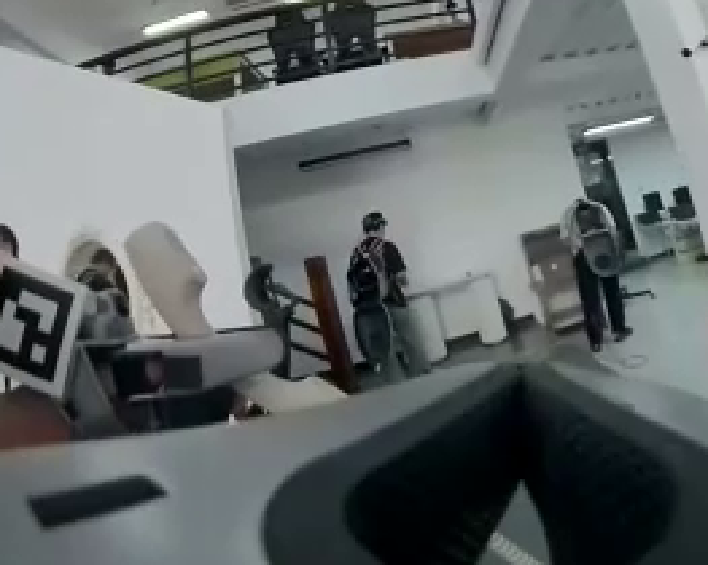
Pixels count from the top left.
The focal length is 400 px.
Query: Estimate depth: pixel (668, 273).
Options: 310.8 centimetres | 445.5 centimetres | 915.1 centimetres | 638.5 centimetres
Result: 445.5 centimetres
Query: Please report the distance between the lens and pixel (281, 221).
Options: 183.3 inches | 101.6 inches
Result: 183.3 inches
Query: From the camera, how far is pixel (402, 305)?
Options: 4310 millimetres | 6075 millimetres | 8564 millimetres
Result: 4310 millimetres
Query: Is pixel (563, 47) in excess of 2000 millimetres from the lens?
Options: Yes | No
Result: Yes
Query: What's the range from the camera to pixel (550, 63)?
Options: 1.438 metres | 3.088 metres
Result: 3.088 metres
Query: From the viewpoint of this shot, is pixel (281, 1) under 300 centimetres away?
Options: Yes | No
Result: No
